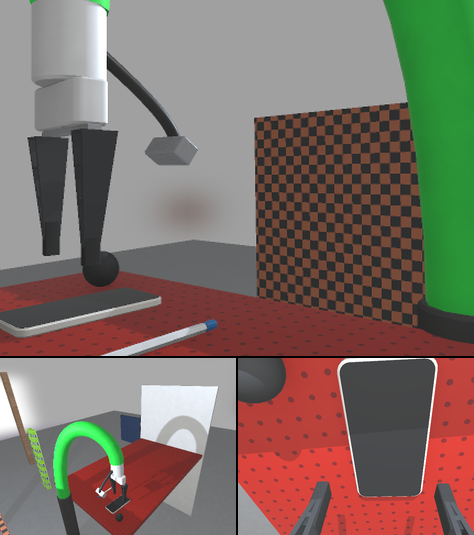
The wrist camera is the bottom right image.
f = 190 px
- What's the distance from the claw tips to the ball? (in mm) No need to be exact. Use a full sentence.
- The Euclidean distance from the gripper fingertips to the ball is 110 millimeters.
